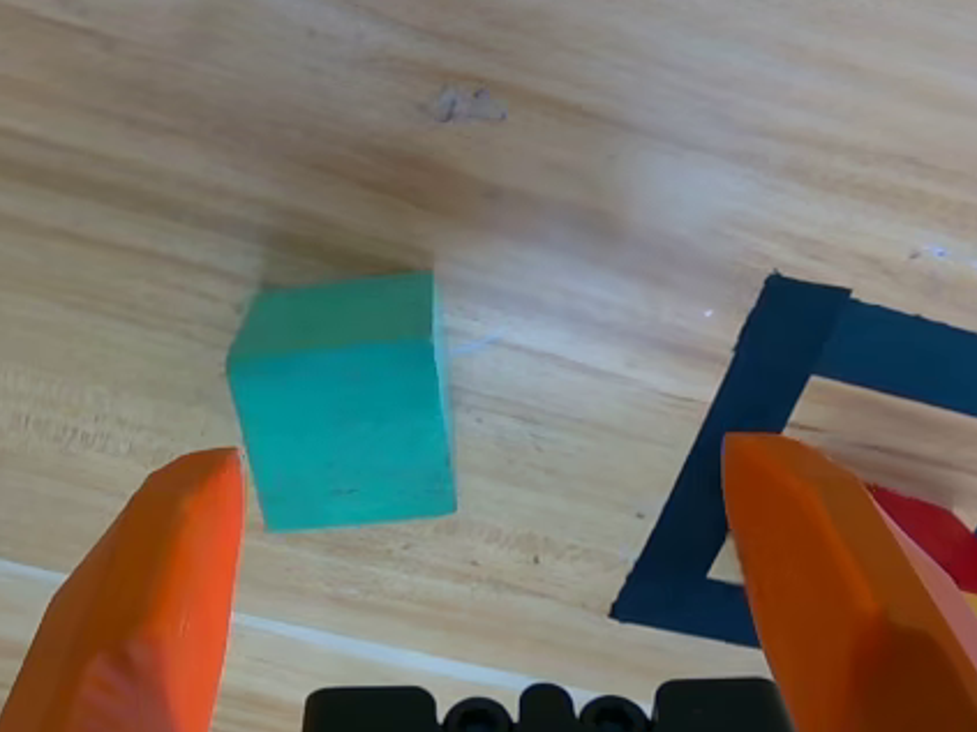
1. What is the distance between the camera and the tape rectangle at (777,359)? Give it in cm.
21 centimetres.
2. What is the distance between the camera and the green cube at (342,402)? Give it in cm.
18 centimetres.
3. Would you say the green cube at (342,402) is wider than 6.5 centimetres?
No.
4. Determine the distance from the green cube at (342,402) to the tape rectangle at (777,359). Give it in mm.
107 millimetres.
